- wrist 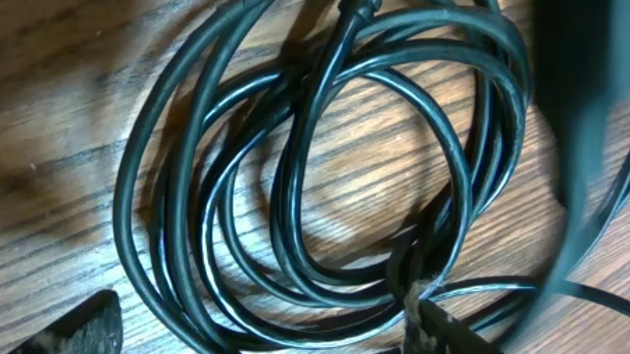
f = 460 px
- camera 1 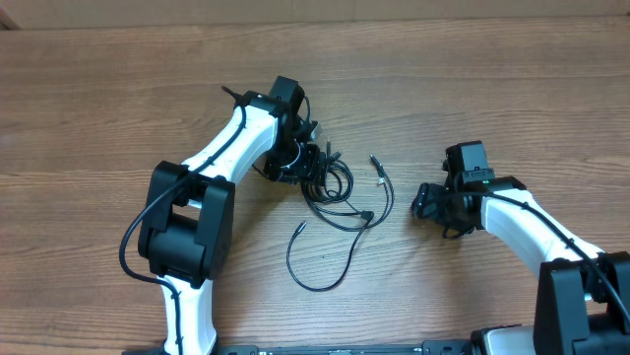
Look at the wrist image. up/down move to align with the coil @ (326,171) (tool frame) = Up by 15 mm
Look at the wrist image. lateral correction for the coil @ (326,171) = Right by 16 mm
